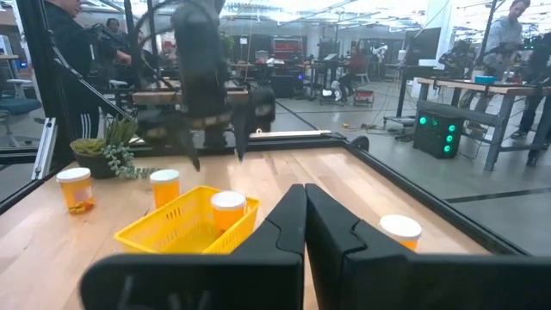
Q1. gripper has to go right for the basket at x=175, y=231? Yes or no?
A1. No

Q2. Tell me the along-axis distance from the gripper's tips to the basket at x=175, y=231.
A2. 0.217 metres

